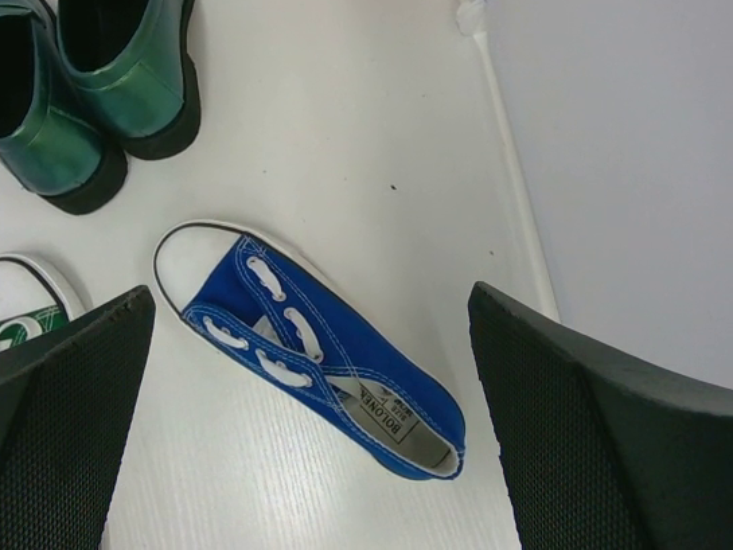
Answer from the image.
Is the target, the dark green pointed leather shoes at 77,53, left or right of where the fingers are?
Left!

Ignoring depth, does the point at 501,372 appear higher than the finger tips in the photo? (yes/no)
No.

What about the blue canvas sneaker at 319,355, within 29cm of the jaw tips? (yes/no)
Yes.

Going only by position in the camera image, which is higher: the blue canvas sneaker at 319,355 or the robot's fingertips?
In the camera image, the robot's fingertips appear higher than the blue canvas sneaker at 319,355.

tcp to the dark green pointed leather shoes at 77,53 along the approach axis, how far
Something like 26.0cm.

